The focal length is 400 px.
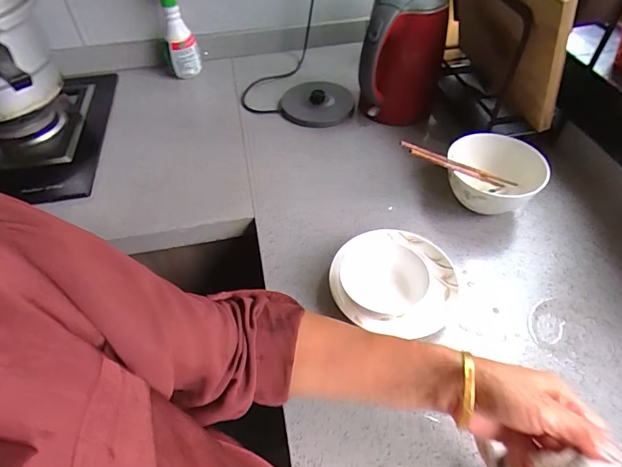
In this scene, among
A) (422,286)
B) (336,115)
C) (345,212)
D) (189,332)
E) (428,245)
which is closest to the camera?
(189,332)

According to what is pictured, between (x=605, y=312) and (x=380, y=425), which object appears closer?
(x=380, y=425)

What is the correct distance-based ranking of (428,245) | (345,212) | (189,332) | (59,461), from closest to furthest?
(59,461)
(189,332)
(428,245)
(345,212)

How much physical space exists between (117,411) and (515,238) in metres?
0.625

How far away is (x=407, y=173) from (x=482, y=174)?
129 mm

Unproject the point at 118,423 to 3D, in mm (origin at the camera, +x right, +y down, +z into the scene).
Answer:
(-92, 91, 192)

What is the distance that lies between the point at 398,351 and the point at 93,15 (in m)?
1.166

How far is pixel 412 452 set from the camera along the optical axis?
17.56 inches

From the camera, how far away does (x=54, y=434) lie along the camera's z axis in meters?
0.165

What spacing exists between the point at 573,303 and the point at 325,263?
352mm

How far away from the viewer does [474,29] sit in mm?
850

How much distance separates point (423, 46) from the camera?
2.804 ft

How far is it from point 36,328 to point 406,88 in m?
0.984

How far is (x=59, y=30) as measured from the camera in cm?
93.1

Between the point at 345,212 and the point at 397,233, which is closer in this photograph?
the point at 397,233

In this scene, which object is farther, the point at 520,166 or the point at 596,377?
the point at 520,166

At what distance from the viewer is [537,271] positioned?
606 millimetres

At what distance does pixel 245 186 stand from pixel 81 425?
23.34 inches

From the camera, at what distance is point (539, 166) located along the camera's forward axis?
680 millimetres

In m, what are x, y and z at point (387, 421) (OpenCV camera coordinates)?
(0.089, 0.217, 0.466)

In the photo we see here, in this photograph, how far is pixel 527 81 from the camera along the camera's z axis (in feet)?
2.254

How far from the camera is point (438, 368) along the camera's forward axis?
0.316 metres

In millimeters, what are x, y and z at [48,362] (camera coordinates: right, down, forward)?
(-115, 56, 176)
